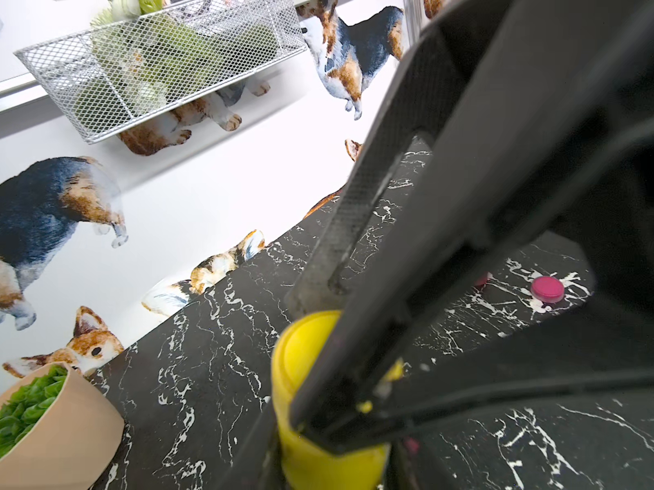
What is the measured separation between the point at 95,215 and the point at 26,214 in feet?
0.28

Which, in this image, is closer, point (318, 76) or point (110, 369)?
point (110, 369)

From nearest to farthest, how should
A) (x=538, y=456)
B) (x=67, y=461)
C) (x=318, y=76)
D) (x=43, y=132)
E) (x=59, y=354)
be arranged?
(x=538, y=456), (x=67, y=461), (x=43, y=132), (x=59, y=354), (x=318, y=76)

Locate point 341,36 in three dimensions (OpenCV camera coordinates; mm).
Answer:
(38, -497, 684)

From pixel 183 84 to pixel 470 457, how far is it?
1.902 feet

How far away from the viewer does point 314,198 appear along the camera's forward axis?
76.7 centimetres

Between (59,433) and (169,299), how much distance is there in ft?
1.02

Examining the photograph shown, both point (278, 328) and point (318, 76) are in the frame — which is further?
point (318, 76)

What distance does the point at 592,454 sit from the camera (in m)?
0.23

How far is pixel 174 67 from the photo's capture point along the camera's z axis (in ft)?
1.38

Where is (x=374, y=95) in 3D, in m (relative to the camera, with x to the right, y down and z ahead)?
(0.141, -0.410, 0.788)

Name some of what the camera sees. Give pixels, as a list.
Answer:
- yellow paint jar (332, 467)

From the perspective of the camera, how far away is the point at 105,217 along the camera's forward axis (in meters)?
0.52

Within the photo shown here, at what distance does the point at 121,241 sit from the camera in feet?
1.80

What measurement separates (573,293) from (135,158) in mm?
725

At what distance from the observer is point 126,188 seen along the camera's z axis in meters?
0.53

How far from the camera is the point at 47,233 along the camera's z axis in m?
0.48

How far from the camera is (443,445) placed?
26.9cm
